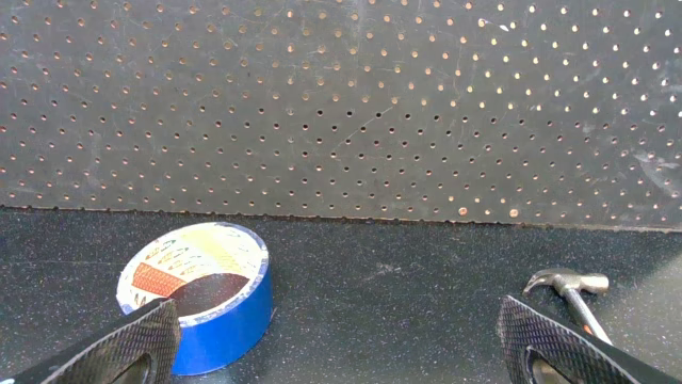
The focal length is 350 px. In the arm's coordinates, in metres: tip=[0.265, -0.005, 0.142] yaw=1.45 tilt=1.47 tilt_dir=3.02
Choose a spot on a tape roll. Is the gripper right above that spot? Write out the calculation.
Tape roll: pixel (197, 293)
Going straight down, the gripper lands: below the image
Gap right in the image ≈ -0.105 m
Gap up in the image ≈ 0.110 m
Image right, in the arm's axes = (cos(yaw), sin(yaw)) = (cos(1.45), sin(1.45)) = (0.121, 0.993)
Image up, in the arm's axes = (-sin(yaw), cos(yaw)) = (-0.993, 0.121)
Move = gap right × image right + gap up × image up = -0.105 × (0.121, 0.993) + 0.110 × (-0.993, 0.121) = (-0.122, -0.091) m
Goal = tip + move = (0.265, -0.005) + (-0.122, -0.091) = (0.143, -0.096) m
Length of the move = √((-0.122)² + (-0.091)²) = 0.152 m
Lined up (within 0.02 m)? 0.152 ≥ 0.02, so no
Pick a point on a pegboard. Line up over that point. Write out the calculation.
Pegboard: pixel (341, 107)
Going straight down, the gripper lands: below the image
Gap right in the image ≈ -0.002 m
Gap up in the image ≈ 0.227 m
Image right, in the arm's axes = (cos(yaw), sin(yaw)) = (cos(1.45), sin(1.45)) = (0.121, 0.993)
Image up, in the arm's axes = (-sin(yaw), cos(yaw)) = (-0.993, 0.121)
Move = gap right × image right + gap up × image up = -0.002 × (0.121, 0.993) + 0.227 × (-0.993, 0.121) = (-0.226, 0.025) m
Goal = tip + move = (0.265, -0.005) + (-0.226, 0.025) = (0.039, 0.020) m
Length of the move = √((-0.226)² + 0.025²) = 0.227 m
Lined up already (within 0.02 m)? 0.227 ≥ 0.02, so no
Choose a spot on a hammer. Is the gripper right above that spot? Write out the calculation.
Hammer: pixel (571, 288)
Going straight down, the gripper lands: below the image
Gap right in the image ≈ 0.181 m
Gap up in the image ≈ 0.119 m
Image right, in the arm's axes = (cos(yaw), sin(yaw)) = (cos(1.45), sin(1.45)) = (0.121, 0.993)
Image up, in the arm's axes = (-sin(yaw), cos(yaw)) = (-0.993, 0.121)
Move = gap right × image right + gap up × image up = 0.181 × (0.121, 0.993) + 0.119 × (-0.993, 0.121) = (-0.096, 0.194) m
Goal = tip + move = (0.265, -0.005) + (-0.096, 0.194) = (0.169, 0.189) m
Length of the move = √((-0.096)² + 0.194²) = 0.216 m
Lined up (within 0.02 m)? 0.216 ≥ 0.02, so no
